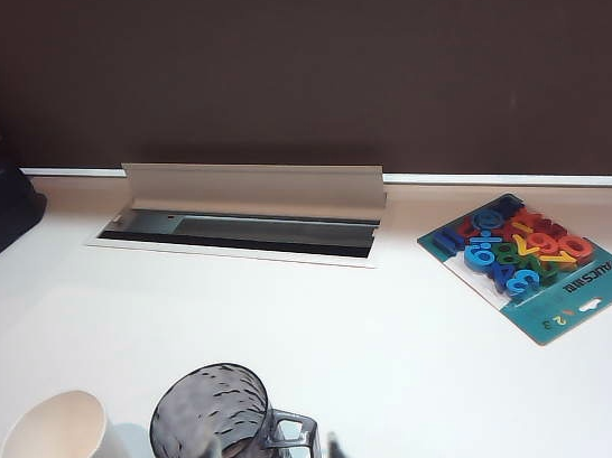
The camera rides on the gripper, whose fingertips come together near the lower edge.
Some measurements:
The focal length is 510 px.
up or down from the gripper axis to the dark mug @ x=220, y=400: Down.
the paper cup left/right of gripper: Left.
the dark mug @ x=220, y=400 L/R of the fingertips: Left.
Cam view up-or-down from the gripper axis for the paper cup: Down.
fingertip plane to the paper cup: 183 millimetres.
